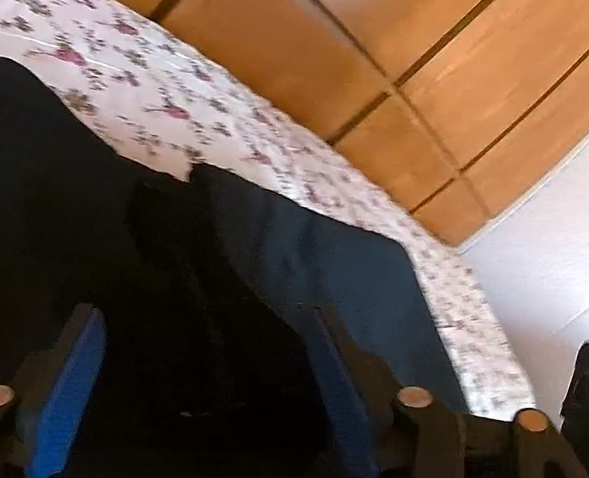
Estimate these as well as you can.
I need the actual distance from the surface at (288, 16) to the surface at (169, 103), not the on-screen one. 25 centimeters.
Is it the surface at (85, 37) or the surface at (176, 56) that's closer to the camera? The surface at (85, 37).
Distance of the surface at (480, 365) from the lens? 68 centimeters.
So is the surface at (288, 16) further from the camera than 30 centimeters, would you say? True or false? True.
